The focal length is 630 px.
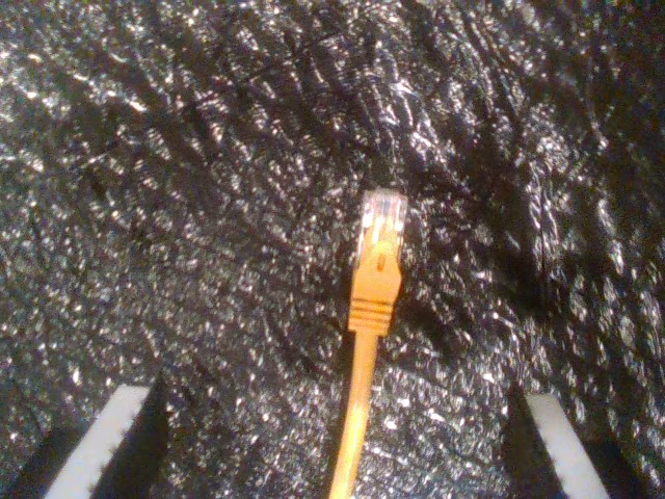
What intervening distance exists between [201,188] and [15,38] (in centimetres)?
5.6

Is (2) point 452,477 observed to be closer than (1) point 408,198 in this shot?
No

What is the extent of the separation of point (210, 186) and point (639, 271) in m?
0.123

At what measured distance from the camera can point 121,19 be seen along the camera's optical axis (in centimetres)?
15.5

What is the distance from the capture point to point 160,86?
0.525 ft

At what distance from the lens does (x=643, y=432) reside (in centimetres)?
19.5

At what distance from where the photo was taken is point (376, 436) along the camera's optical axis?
0.188 metres

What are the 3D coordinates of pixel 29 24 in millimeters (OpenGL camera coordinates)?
(-75, 54, -154)

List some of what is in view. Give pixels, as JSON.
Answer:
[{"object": "small clear plastic plug", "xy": [380, 221]}]

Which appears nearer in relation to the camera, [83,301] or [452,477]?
[83,301]

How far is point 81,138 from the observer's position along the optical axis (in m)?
0.161

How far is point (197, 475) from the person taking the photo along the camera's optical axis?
188 millimetres

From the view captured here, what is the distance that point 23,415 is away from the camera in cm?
17.9

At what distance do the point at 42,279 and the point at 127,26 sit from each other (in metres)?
0.069

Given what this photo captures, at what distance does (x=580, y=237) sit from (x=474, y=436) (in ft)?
0.217

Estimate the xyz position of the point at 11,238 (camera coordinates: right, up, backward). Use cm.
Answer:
(-8.6, 0.2, -16.6)

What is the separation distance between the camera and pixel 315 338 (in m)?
0.179

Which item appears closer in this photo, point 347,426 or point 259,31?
point 259,31
